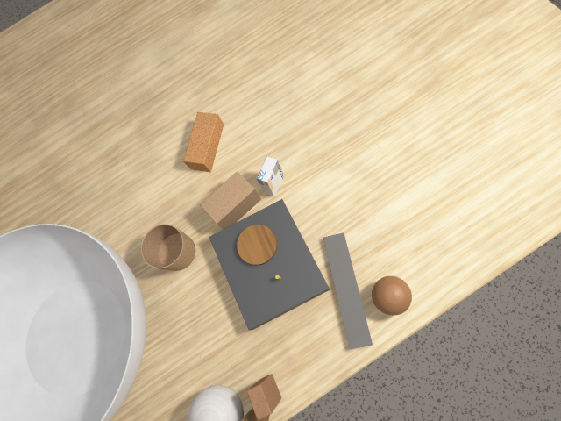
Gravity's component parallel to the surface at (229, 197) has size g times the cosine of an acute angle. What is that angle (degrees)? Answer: 90
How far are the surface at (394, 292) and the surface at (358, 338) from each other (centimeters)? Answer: 6.8
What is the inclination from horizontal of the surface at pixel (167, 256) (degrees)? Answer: 0
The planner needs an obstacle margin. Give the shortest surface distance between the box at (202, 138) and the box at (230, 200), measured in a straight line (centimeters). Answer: 4.6
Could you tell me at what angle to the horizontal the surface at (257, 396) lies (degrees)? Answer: 0
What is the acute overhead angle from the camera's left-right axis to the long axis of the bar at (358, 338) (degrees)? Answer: 79
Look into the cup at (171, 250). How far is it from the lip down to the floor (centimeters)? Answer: 3.8
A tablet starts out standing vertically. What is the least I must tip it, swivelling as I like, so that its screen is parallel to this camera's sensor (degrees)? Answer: 71
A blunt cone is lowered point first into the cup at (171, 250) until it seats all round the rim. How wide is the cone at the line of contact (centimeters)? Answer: 5.1
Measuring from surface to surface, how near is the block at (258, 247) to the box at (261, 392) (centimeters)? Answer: 5.2
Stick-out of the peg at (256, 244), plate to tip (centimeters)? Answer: 0.7
